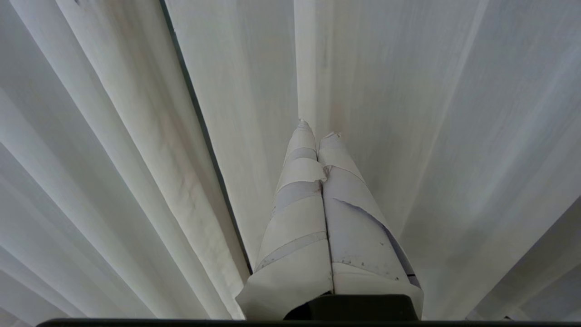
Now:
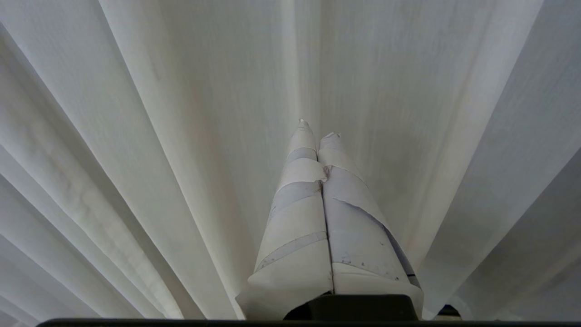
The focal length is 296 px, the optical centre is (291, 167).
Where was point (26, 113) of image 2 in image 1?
[160, 109]
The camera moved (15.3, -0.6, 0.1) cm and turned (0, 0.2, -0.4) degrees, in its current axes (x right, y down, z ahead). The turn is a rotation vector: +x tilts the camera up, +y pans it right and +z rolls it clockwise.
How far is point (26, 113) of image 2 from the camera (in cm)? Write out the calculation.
Match in image 1: (160, 109)
Lens distortion: small
With the camera's turn undone = (160, 109) rotated by (0, -0.2, 0.4) degrees = (159, 108)
Shift in x = 159 - 26 = 133 px
Pixels from centre = 159 - 291 = -132 px
Depth = (focal length * move right - pixels from centre * move ahead) / shift = (296 * 15.3 - (-132) * 0.1) / 133 = (4528.8 - (-13.2)) / 133 = 4542 / 133 = 34.2 cm
